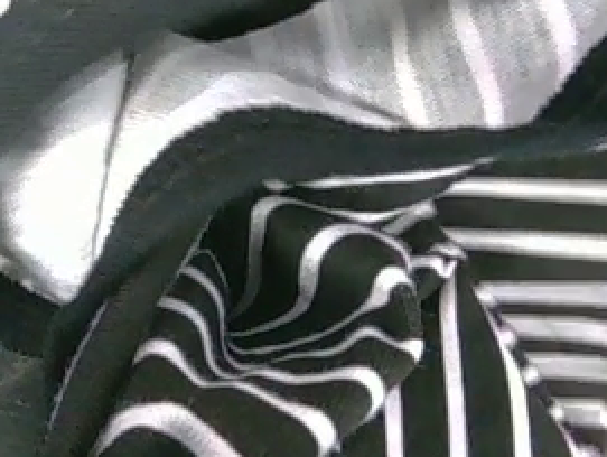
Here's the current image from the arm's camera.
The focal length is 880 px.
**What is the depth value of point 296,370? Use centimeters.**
around 10.9 centimetres

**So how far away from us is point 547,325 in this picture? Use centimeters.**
around 17.9 centimetres

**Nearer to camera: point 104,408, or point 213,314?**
point 104,408

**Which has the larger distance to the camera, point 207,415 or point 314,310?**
point 314,310

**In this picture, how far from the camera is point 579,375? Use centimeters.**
around 18.4 centimetres

